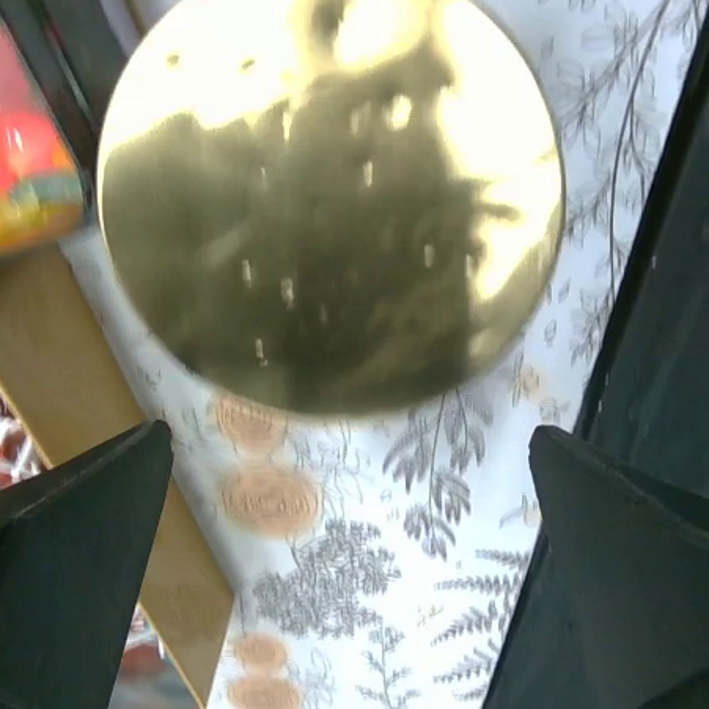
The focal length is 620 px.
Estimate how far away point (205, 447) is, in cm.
23.4
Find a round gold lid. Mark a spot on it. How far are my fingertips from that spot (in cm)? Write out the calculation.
Where the fingertips would meet: at (349, 437), depth: about 14.9 cm
Round gold lid: at (330, 180), depth: about 10.3 cm
Forward = object depth - fingertip depth = 10.3 - 14.9 = -4.6 cm
Right of the fingertips: about -0.3 cm
Down from the fingertips: about -4.8 cm
Straight-line distance = sqrt(forward^2 + right^2 + down^2) = sqrt((-4.6)^2 + (-0.3)^2 + (-4.8)^2) = 6.7 cm
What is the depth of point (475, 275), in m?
0.110
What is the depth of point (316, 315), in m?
0.116
